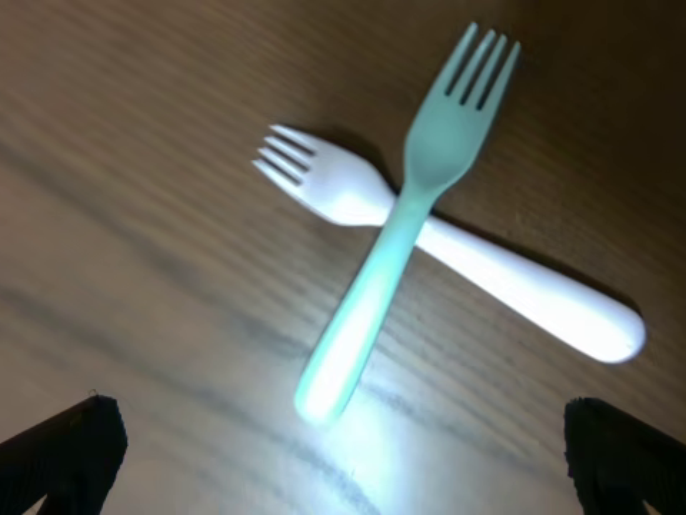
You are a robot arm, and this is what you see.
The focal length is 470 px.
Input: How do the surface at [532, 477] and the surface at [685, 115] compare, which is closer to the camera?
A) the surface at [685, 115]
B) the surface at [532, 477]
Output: A
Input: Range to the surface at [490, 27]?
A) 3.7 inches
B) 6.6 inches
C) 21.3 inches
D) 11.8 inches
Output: B
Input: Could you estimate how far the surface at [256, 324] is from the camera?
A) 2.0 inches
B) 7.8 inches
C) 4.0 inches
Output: B
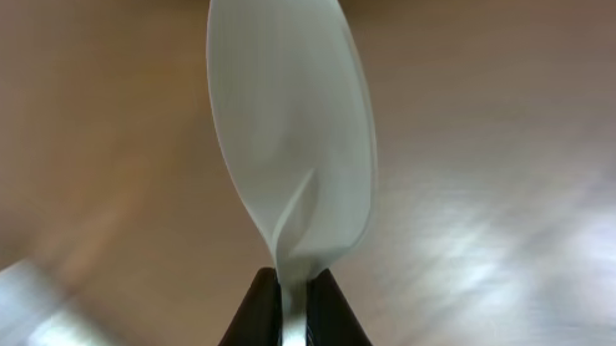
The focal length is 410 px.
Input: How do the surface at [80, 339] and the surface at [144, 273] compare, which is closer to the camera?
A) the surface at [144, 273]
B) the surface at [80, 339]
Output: A
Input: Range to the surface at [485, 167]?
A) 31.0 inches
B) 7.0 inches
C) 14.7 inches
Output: B
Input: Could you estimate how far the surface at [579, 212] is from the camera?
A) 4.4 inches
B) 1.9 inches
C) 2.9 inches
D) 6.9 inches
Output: D
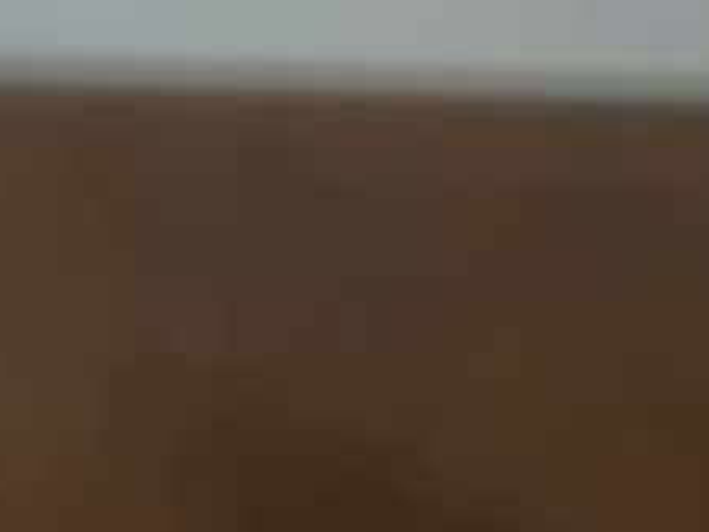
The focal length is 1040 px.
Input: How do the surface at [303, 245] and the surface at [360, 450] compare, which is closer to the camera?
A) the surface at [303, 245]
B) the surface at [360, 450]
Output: B
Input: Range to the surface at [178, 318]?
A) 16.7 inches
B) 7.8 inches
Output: A
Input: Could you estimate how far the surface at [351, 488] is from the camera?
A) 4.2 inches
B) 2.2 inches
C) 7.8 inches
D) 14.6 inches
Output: D
